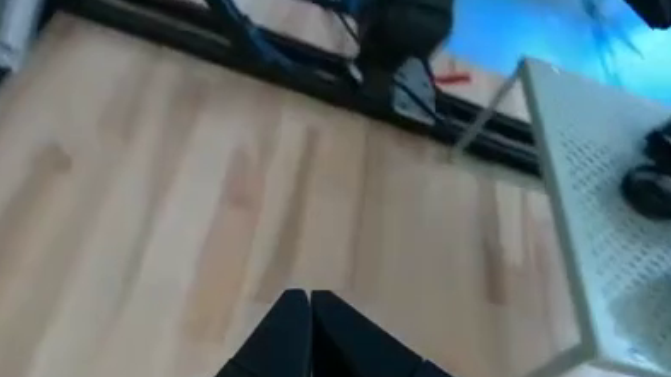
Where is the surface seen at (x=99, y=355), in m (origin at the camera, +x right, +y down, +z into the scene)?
(-0.176, 0.125, 0.388)

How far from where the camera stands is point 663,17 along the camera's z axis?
325 millimetres

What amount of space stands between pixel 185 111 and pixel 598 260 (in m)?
0.400

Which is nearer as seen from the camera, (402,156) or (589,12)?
(402,156)

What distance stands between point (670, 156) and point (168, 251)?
44.5cm

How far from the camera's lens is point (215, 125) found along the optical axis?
1.891 ft

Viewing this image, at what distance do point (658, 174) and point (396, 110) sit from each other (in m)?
0.275

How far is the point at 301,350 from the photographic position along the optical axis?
0.077 metres

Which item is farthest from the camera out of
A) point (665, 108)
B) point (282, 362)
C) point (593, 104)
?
point (665, 108)

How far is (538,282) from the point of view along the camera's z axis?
23.85 inches

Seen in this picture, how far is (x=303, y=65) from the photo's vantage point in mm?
664

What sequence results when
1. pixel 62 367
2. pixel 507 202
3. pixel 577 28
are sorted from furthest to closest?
pixel 577 28, pixel 507 202, pixel 62 367

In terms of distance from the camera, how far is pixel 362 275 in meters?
0.525

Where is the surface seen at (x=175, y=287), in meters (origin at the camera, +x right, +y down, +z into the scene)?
(-0.134, 0.082, 0.446)

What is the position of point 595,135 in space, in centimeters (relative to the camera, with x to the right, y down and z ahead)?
(22.7, -4.6, 52.3)

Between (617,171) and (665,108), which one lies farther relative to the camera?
(665,108)

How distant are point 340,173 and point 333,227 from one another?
7.5 cm

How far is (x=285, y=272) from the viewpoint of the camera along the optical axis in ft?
1.628

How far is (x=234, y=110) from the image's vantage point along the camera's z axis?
601 millimetres

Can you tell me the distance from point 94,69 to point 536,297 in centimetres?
51.7

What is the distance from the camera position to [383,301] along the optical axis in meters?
0.516

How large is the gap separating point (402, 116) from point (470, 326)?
0.257 m

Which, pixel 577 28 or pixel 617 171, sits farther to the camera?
pixel 577 28
